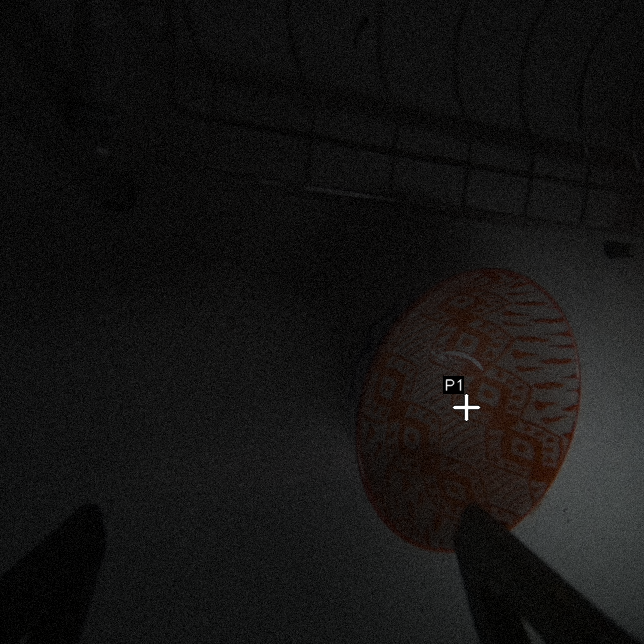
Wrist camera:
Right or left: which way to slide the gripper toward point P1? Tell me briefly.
Confirmed: right.
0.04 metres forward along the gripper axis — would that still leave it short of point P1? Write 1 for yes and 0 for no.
1
